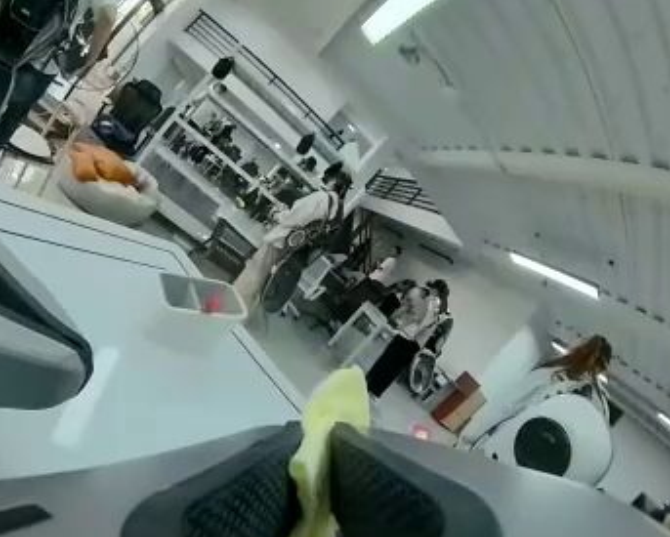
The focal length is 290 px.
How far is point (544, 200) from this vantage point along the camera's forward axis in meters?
2.752

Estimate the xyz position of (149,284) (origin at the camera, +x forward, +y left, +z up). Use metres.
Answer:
(0.454, 0.320, -0.025)

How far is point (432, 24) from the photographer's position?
1953 millimetres

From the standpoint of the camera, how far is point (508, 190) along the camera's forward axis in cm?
313.4

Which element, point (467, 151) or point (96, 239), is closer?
point (96, 239)

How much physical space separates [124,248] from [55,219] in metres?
0.133

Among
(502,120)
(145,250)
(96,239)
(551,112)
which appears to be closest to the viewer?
(96,239)

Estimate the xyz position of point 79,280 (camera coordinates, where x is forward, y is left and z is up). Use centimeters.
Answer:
(31.8, 34.4, -1.3)

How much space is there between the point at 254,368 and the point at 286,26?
400.3 centimetres

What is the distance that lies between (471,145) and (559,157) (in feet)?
3.653

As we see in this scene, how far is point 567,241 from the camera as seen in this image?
9.567 ft

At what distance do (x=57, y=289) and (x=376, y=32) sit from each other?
257.5 centimetres

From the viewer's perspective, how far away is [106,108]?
2.435 m

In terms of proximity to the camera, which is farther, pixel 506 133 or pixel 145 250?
pixel 506 133

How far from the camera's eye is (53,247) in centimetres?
31.6

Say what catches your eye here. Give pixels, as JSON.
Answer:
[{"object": "cloth", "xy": [336, 405]}]

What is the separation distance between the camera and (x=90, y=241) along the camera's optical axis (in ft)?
1.313

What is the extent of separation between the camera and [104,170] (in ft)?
6.580
